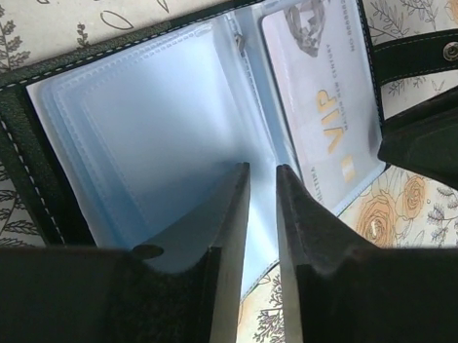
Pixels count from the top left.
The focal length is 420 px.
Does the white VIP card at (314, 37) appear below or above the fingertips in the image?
In the image, the white VIP card at (314, 37) is above the fingertips.
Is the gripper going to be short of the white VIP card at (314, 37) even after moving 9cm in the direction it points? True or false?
False.
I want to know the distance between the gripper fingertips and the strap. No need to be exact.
Approximately 11cm.
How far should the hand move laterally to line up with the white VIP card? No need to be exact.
My estimate is 2cm right.
